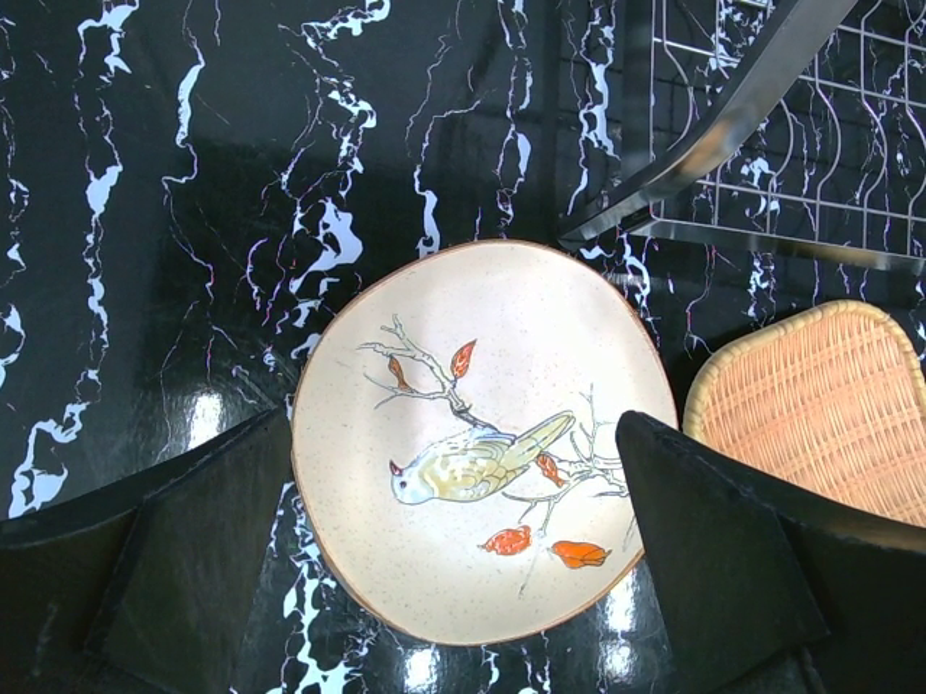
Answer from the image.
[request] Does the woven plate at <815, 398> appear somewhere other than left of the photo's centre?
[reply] yes
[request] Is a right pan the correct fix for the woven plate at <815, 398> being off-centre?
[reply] yes
